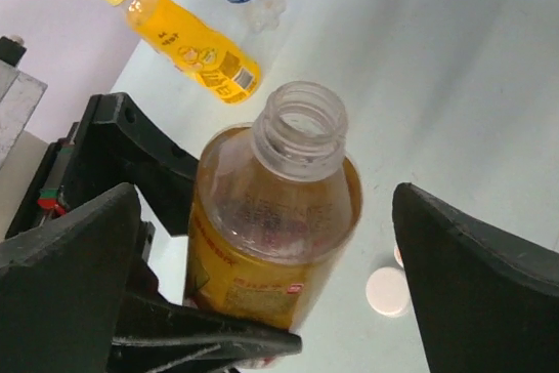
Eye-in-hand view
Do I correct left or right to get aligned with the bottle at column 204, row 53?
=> Left.
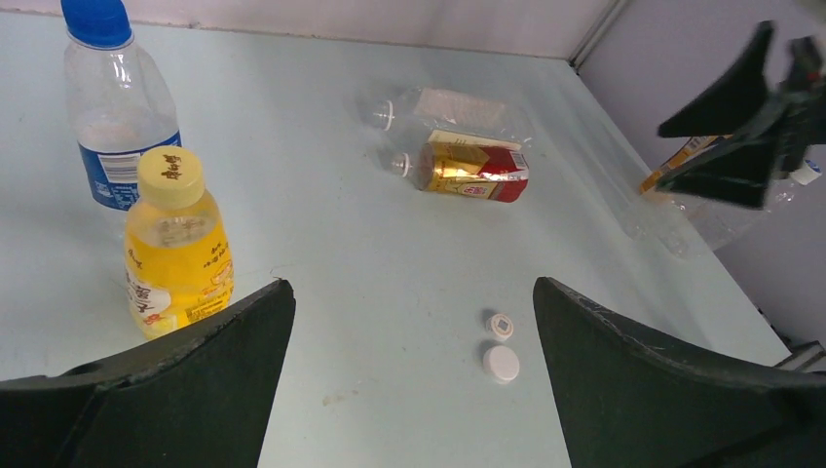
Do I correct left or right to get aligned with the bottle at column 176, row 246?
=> Left.
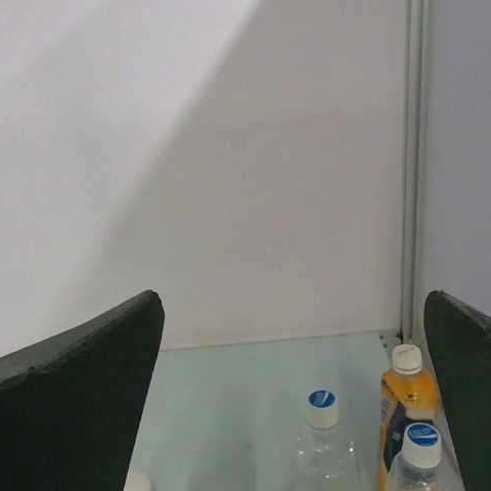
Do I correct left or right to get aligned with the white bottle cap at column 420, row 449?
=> Right.
